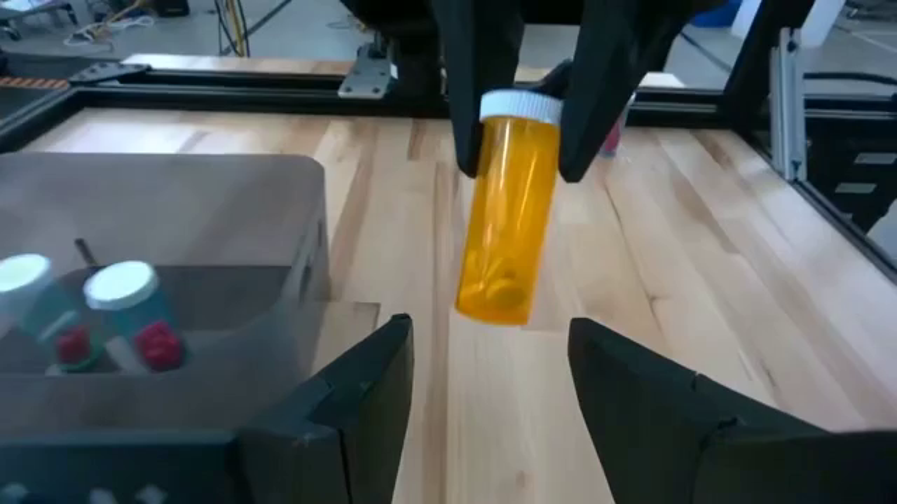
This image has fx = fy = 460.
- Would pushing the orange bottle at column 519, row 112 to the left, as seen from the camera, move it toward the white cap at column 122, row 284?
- Yes
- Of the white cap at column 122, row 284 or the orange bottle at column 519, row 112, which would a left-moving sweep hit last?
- The white cap
